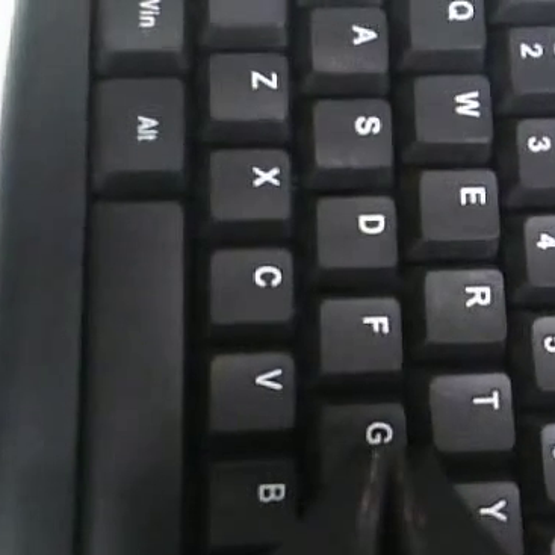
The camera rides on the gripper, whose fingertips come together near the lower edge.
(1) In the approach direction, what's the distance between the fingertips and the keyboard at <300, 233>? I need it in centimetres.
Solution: about 3.4 cm
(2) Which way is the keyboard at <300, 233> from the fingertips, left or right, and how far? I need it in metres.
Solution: left by 0.016 m
